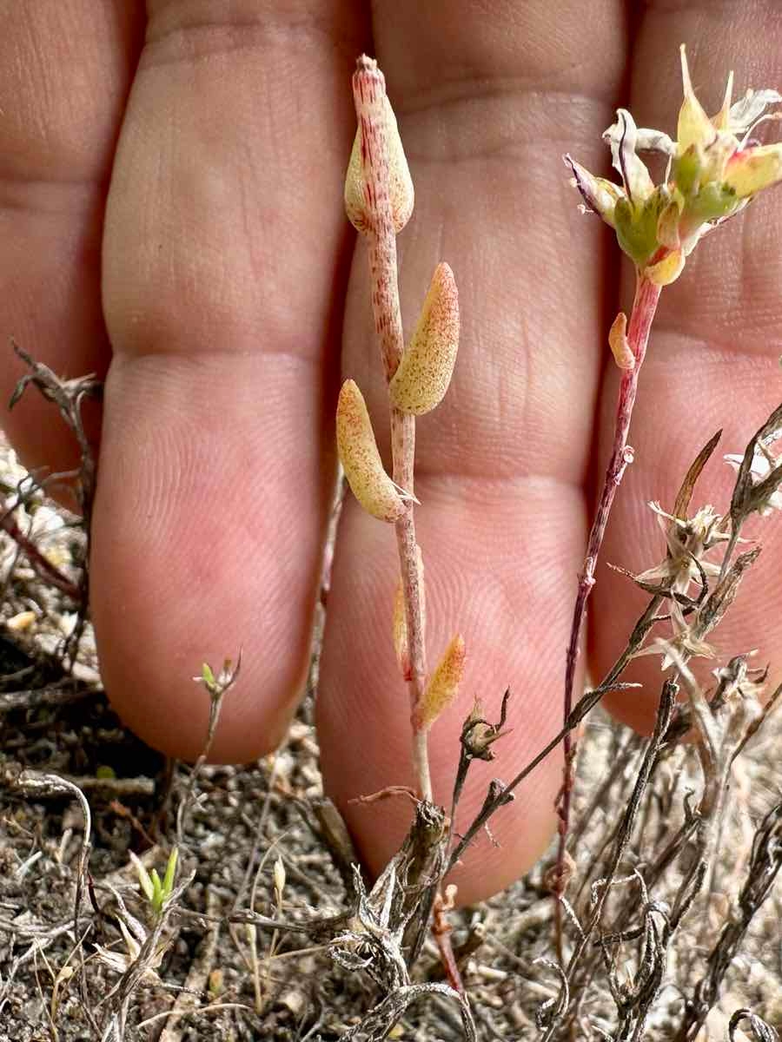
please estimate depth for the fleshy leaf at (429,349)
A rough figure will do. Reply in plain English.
Close to 12 cm.
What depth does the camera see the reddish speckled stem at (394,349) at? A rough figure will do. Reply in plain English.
12 cm, roughly.
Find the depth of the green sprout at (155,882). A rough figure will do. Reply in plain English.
About 12 cm from the camera.
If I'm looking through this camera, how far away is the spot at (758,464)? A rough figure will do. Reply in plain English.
11 cm from the camera.
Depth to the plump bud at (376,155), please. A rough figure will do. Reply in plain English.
I'd estimate 11 cm.
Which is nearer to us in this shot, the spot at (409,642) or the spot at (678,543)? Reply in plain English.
The spot at (678,543), by the look of it.
